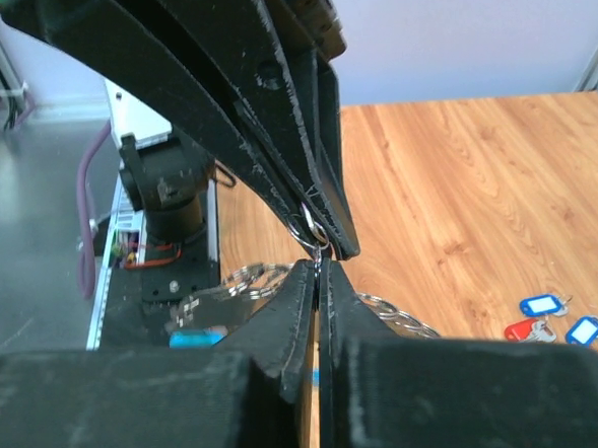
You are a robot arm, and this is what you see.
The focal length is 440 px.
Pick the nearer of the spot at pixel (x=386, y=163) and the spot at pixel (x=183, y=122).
The spot at pixel (x=183, y=122).
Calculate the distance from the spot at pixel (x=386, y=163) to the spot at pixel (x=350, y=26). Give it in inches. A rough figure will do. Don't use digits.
Nine inches.
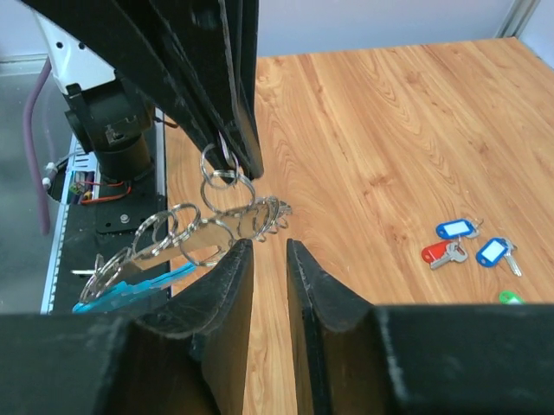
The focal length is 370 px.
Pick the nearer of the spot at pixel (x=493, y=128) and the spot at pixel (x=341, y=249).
The spot at pixel (x=341, y=249).
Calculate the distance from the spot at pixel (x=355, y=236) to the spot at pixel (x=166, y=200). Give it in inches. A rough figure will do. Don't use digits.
Ten inches.
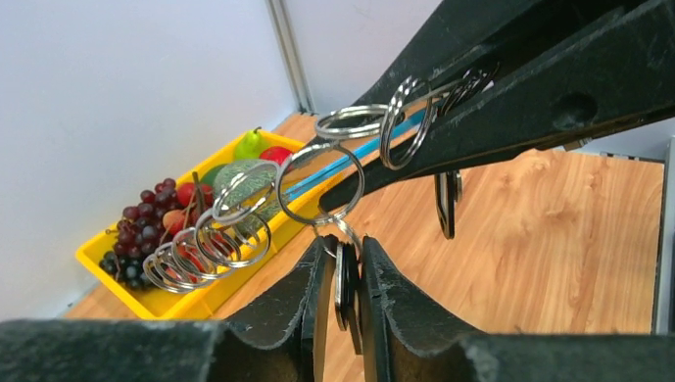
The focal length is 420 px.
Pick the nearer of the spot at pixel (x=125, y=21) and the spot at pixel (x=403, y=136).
The spot at pixel (x=403, y=136).
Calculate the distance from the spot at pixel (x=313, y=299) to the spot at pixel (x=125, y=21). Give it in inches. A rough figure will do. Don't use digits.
Twenty-eight inches.
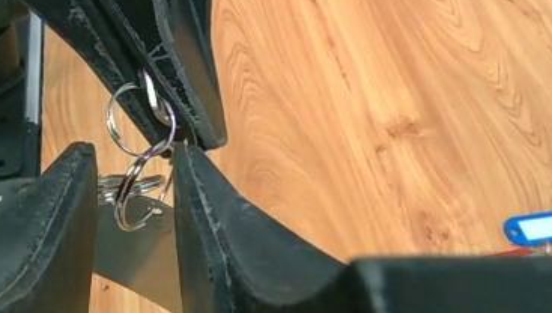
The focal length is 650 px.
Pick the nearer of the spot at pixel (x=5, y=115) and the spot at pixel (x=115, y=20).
The spot at pixel (x=115, y=20).
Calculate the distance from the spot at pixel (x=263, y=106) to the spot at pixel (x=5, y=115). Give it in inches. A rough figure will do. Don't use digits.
Eight inches.
